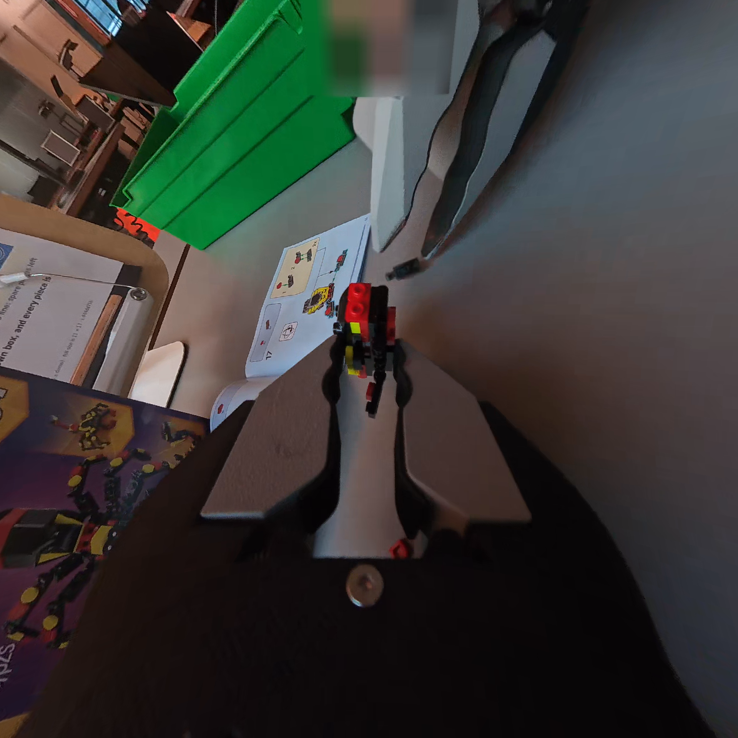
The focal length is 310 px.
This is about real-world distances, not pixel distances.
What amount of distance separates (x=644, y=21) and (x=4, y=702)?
45.7 cm

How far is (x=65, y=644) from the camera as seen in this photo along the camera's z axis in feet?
0.49

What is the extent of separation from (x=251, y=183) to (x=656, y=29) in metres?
0.34

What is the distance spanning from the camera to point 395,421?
6.63 inches

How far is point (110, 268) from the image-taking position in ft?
0.93

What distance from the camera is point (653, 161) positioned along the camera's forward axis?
14.2 cm

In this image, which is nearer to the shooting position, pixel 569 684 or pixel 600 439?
pixel 569 684

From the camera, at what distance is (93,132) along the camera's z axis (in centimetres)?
415.6

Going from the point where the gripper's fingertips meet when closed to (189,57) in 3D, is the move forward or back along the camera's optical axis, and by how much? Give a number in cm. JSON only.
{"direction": "forward", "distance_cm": 55.5}

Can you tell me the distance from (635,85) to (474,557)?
239 millimetres

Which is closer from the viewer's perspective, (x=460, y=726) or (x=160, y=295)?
(x=460, y=726)

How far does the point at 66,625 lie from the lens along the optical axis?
0.15 m

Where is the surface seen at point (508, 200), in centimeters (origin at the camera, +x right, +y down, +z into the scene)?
(8.1, -9.8, 17.9)

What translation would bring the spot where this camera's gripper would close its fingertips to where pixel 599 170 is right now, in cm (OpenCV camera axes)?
(11.5, -8.4, 0.2)

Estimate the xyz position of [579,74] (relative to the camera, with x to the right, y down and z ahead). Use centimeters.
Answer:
(12.5, -17.4, 18.3)

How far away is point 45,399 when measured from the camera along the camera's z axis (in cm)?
16.7

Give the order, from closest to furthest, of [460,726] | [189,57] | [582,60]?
[460,726], [582,60], [189,57]

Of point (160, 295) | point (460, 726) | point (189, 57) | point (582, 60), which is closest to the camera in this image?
point (460, 726)

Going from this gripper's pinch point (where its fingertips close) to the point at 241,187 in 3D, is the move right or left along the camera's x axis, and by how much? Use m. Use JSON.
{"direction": "left", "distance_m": 0.143}

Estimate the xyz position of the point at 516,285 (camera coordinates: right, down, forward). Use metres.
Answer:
(0.075, -0.042, 0.157)

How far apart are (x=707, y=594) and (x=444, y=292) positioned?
152 mm

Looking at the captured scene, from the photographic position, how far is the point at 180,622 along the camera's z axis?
0.05 m

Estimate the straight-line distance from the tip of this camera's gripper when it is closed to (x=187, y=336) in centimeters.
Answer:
29.2

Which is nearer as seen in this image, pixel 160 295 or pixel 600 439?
pixel 600 439

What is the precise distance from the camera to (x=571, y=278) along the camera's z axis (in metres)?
0.14

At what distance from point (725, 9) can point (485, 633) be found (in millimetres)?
281

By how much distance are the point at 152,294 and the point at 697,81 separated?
392 mm
